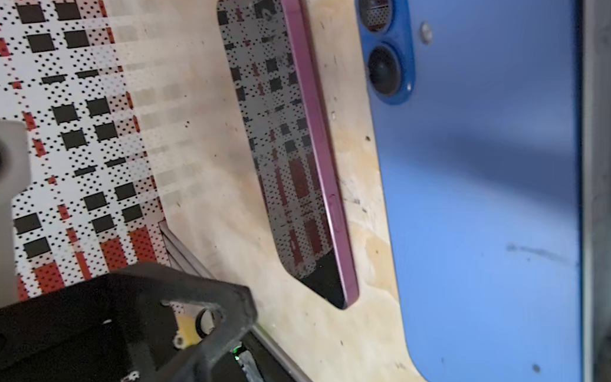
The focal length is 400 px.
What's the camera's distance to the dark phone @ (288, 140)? 7 inches
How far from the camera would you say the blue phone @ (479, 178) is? 4 inches
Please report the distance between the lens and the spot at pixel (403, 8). 4 inches
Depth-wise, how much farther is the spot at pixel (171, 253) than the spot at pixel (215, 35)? 15 inches
